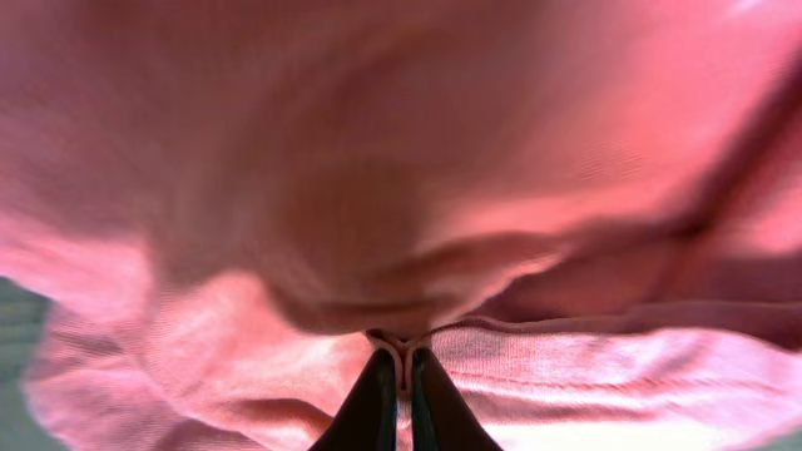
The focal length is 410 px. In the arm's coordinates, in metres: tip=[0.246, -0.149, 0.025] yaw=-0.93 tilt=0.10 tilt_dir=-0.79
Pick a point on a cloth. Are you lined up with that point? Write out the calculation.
Cloth: pixel (307, 171)
Where the gripper would land: (394, 323)
Error right in the image ≈ -0.020 m
Error up in the image ≈ 0.042 m
Image right, in the arm's axes = (cos(yaw), sin(yaw)) = (cos(-0.93), sin(-0.93)) = (0.598, -0.802)
Image up, in the arm's axes = (-sin(yaw), cos(yaw)) = (0.802, 0.598)
Move = error right * image right + error up * image up = -0.020 * (0.598, -0.802) + 0.042 * (0.802, 0.598) = (0.022, 0.041) m
Goal = tip + move = (0.246, -0.149) + (0.022, 0.041) = (0.268, -0.108) m
Distance to move = sqrt(0.022^2 + 0.041^2) = 0.047 m
Lined up (within 0.02 m)? 0.047 >= 0.02, so no
